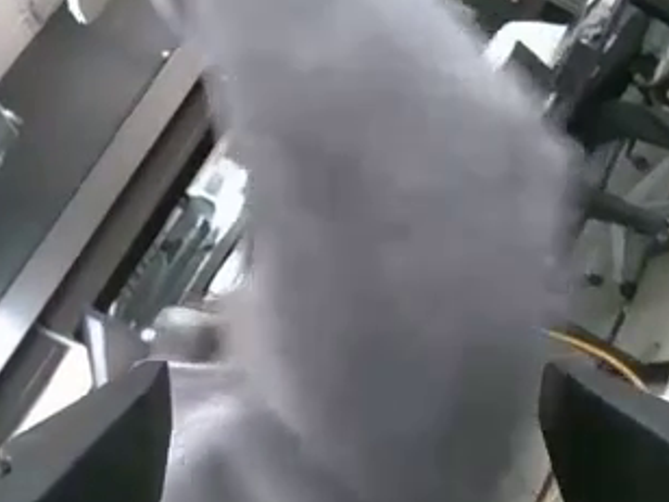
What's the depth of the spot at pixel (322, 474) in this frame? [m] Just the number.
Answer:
0.123
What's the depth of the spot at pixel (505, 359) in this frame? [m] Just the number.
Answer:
0.114
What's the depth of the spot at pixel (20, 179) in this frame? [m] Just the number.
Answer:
2.692
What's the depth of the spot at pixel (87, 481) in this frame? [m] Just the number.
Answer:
0.072
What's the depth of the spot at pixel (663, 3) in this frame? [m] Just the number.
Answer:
3.024
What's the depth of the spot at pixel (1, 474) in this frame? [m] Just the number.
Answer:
0.067
